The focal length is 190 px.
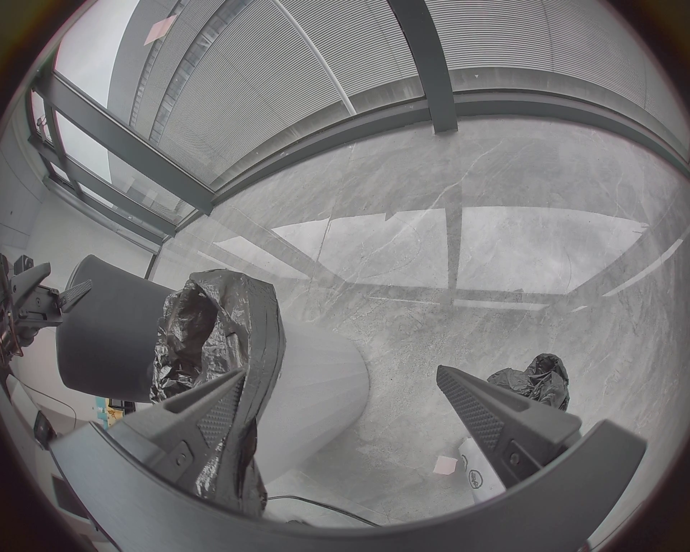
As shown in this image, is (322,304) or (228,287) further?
(322,304)

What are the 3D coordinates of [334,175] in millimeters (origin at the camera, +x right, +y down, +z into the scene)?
(-29, -307, 531)

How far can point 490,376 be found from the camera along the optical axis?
17.5 centimetres

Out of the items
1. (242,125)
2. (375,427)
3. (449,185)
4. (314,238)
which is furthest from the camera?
(242,125)

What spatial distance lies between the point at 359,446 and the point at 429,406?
0.445ft

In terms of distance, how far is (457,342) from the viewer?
0.778 feet

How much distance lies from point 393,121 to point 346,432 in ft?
2.591

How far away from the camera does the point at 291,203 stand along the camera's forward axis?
585 mm

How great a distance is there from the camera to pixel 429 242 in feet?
1.029

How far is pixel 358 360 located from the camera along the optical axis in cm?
28.2

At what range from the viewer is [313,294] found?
398mm

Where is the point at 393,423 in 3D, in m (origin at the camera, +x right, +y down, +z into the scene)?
(0.076, 0.224, 0.233)

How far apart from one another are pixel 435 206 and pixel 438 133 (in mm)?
272

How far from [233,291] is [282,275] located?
383 mm

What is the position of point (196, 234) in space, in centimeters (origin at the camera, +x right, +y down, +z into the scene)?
(-111.8, -31.2, 116.3)

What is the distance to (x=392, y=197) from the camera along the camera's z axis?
1.282ft

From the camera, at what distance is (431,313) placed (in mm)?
272

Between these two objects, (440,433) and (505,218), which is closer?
(440,433)

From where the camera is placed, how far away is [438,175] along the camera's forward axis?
353mm

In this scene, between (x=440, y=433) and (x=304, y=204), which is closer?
(x=440, y=433)

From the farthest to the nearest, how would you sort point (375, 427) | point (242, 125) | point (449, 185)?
point (242, 125), point (449, 185), point (375, 427)

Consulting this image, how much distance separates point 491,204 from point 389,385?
365 millimetres

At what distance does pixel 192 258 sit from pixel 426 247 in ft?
4.310
